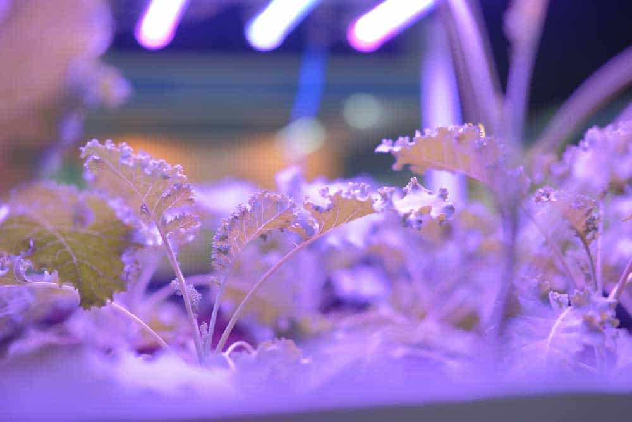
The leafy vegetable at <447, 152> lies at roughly 265 millimeters from the camera.
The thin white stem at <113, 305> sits 260 millimeters from the camera.
